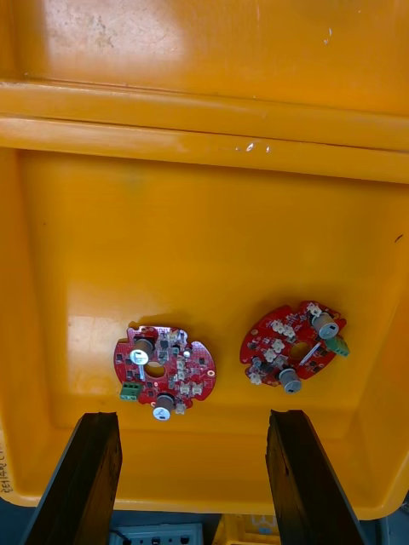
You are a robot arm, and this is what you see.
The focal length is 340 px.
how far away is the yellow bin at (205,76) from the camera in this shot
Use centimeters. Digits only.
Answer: 21.0
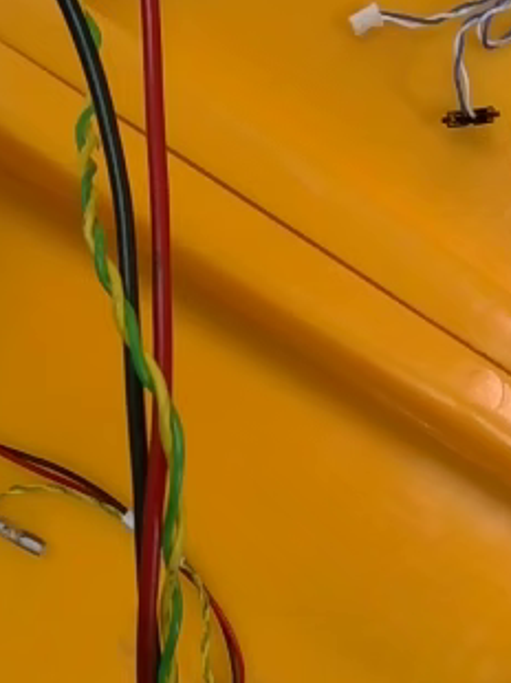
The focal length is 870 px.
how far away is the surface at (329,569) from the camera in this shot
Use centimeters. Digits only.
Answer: 27.6
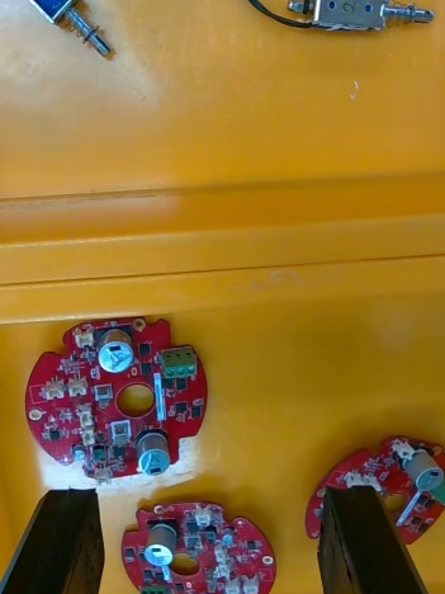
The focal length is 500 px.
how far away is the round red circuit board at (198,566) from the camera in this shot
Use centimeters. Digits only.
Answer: 30.0
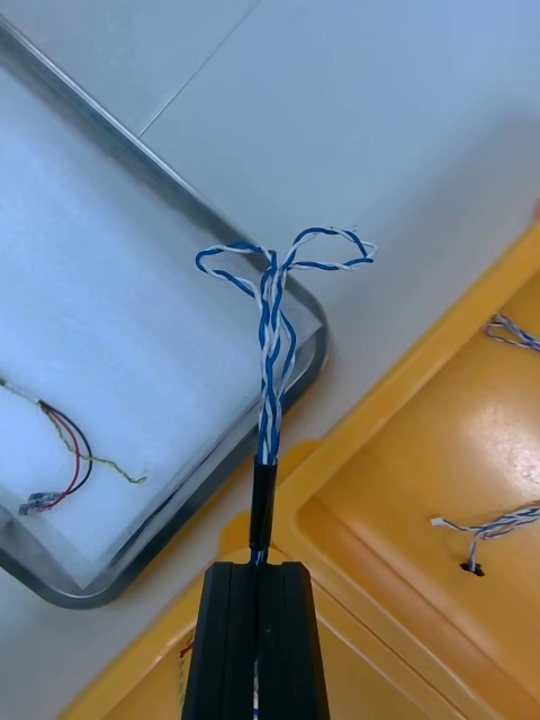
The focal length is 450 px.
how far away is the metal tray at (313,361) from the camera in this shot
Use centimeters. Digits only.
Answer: 26.3
